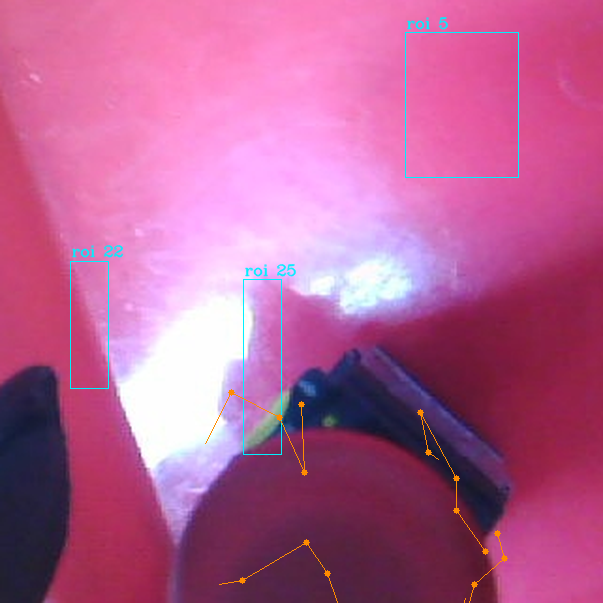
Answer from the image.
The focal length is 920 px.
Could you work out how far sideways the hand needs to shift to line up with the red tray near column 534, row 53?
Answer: 3.4cm right.
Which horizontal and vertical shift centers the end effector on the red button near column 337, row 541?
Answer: Move the gripper 0.3cm left and 0.1cm down.
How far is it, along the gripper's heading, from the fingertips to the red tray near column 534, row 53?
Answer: Still 7.7cm.
